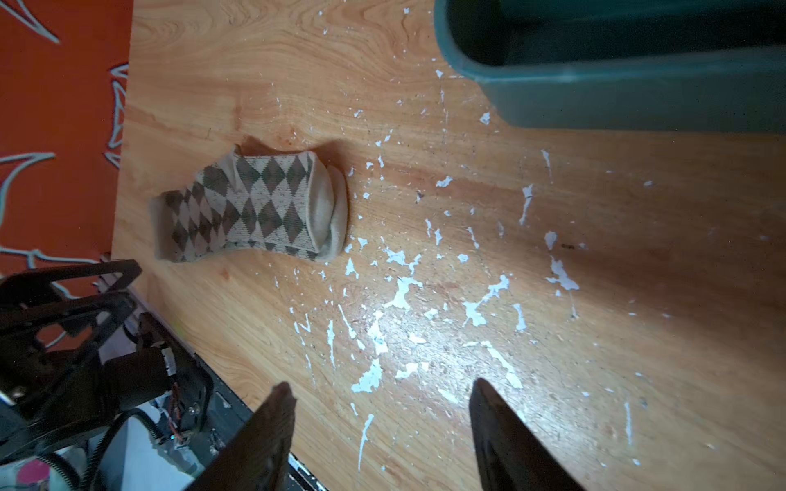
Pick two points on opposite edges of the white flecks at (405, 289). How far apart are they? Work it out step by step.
True span ≈ 2.4 cm
Edges: (397, 306), (412, 278)
Span in pixels = √((412 - 397)² + (306 - 278)²) = 32 px
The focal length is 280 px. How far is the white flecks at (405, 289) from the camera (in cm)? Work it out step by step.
Distance from the camera = focal length · true span / span in pixels = 280 · 2.4 / 32 = 21.0 cm
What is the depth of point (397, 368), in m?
0.209
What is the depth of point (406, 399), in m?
0.205
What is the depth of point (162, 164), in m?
0.398
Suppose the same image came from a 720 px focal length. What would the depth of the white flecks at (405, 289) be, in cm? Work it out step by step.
Distance from the camera = focal length · true span / span in pixels = 720 · 2.4 / 32 = 54.0 cm
